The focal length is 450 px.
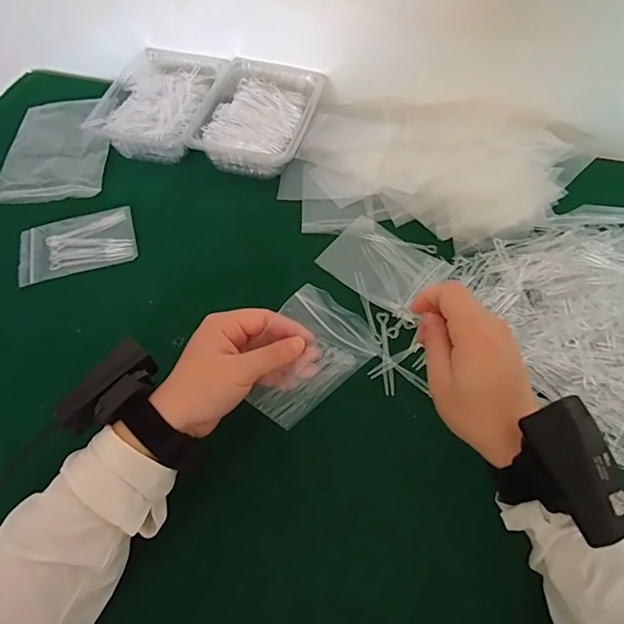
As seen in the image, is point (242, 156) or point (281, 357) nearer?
point (281, 357)

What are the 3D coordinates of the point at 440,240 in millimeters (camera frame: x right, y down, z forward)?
(138, -76, 487)

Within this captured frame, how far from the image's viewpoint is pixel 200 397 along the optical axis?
31.4 cm

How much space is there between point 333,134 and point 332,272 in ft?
0.69

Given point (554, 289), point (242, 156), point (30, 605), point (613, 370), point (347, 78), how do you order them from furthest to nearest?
1. point (347, 78)
2. point (242, 156)
3. point (554, 289)
4. point (613, 370)
5. point (30, 605)

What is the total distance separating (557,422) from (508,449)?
4.7cm

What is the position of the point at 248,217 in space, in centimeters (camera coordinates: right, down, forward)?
(-7.3, -10.9, 52.1)

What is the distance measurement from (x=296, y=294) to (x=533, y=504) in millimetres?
196

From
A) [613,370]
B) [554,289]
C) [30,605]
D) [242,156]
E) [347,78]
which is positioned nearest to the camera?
[30,605]

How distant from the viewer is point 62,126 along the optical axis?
0.59 meters

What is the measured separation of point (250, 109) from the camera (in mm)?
551

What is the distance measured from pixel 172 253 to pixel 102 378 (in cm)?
21.3

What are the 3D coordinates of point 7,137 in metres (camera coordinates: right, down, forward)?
(-0.392, -0.224, 0.583)

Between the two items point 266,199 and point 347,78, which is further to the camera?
point 347,78

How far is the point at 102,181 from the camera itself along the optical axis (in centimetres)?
54.3

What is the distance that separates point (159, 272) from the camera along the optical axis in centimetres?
47.9

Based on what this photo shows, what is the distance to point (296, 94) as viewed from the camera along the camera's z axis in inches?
23.15

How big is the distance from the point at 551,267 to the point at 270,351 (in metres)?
0.29

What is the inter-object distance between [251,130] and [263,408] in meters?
0.34

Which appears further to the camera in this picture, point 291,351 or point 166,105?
point 166,105

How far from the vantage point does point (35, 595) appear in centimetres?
27.2

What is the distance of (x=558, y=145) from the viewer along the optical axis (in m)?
0.49

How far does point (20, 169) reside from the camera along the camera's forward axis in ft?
1.81
